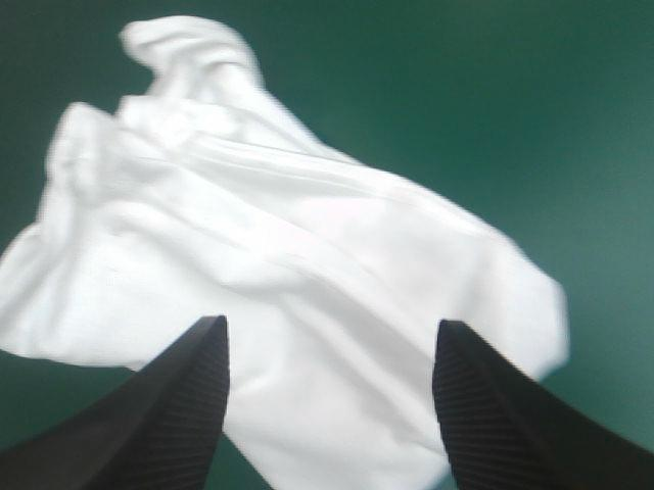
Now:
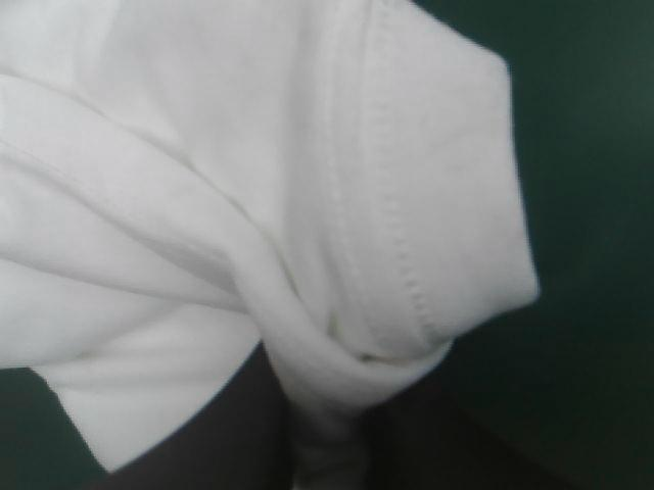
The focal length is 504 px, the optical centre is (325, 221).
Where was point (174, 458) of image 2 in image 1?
on the gripper
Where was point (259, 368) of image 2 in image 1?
on the gripper
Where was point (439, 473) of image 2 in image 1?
on the gripper
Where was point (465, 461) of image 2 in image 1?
on the gripper
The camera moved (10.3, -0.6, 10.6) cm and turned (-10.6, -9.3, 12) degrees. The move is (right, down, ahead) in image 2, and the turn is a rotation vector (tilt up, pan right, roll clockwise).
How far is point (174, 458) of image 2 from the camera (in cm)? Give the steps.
Match in image 1: it moves with the camera, so can't triangulate
Estimated depth ≈ 6.5 cm
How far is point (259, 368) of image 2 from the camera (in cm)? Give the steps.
Match in image 1: it moves with the camera, so can't triangulate
Estimated depth ≈ 9.2 cm
